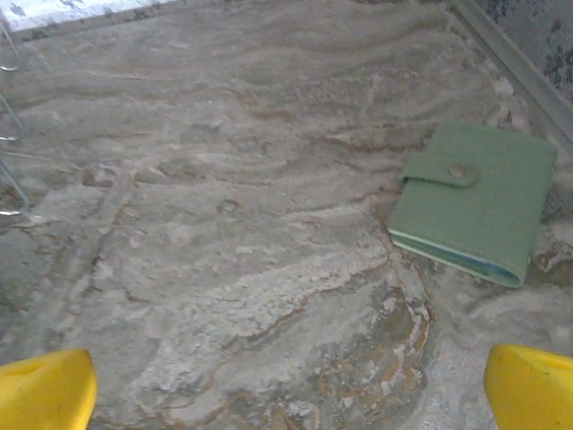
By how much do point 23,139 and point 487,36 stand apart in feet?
1.371

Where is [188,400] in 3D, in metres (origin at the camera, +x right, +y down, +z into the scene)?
(-0.050, 0.094, 0.199)

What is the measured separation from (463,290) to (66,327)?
0.745ft

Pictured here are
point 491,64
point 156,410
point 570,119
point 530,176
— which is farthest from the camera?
point 491,64

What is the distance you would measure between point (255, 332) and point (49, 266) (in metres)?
0.143

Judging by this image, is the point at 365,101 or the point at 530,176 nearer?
the point at 530,176

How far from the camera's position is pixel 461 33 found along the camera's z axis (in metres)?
0.351

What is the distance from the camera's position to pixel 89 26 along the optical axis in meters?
0.419

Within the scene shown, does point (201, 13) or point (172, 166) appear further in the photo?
point (201, 13)

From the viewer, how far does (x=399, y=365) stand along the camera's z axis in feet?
0.654

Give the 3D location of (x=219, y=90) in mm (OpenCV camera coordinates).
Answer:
(-57, -105, 336)

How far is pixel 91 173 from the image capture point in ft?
0.966

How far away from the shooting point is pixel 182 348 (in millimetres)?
214

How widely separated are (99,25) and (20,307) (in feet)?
1.037

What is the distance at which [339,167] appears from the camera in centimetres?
27.6

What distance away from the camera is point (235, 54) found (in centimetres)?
36.4

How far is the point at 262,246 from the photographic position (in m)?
0.246

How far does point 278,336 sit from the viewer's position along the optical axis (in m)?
0.214

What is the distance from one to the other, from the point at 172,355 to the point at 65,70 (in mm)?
307

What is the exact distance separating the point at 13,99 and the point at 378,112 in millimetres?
323

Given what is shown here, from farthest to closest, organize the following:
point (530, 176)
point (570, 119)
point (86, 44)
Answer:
point (86, 44) → point (570, 119) → point (530, 176)

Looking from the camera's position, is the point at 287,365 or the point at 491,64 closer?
the point at 287,365

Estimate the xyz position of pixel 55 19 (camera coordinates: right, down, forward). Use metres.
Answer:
(-0.254, -0.214, 0.431)
